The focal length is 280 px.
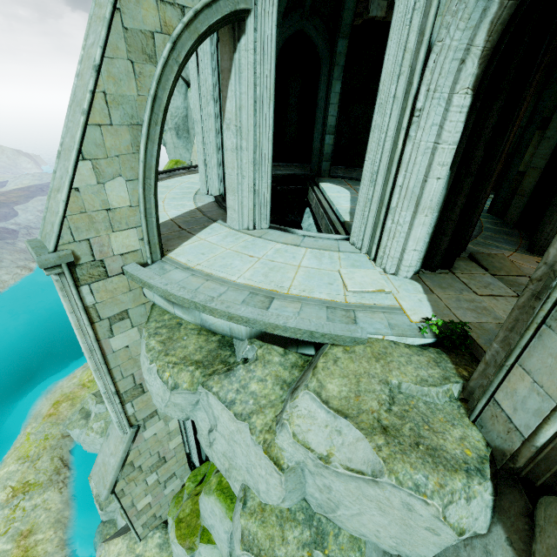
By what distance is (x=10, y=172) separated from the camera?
2864 inches

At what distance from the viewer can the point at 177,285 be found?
4.72m

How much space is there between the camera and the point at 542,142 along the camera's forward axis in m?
7.73

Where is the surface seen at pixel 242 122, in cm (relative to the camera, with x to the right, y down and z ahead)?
(-79, -341, 607)

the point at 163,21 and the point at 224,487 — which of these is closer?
the point at 163,21

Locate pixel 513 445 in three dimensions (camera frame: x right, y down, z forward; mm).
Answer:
(2155, 1525, 2549)

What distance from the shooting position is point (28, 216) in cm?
4309

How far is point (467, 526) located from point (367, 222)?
4.98 metres

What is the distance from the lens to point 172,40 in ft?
14.2

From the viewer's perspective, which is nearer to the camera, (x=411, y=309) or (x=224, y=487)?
(x=411, y=309)

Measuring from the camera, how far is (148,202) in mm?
5070

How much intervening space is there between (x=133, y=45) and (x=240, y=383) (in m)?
5.20

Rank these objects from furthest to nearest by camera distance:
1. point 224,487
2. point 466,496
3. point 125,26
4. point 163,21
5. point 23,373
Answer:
point 23,373
point 224,487
point 163,21
point 125,26
point 466,496

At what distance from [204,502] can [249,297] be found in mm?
5434

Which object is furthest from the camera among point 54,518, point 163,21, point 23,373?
point 23,373

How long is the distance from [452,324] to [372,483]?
257 centimetres

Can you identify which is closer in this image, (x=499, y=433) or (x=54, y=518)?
(x=499, y=433)

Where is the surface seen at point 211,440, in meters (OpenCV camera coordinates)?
(-1.09, 2.63, 4.52)

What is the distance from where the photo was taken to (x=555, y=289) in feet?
7.19

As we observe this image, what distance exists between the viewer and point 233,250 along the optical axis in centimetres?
624

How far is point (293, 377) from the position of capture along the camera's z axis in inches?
163

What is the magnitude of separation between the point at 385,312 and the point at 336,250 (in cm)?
235

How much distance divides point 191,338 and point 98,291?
1915 mm
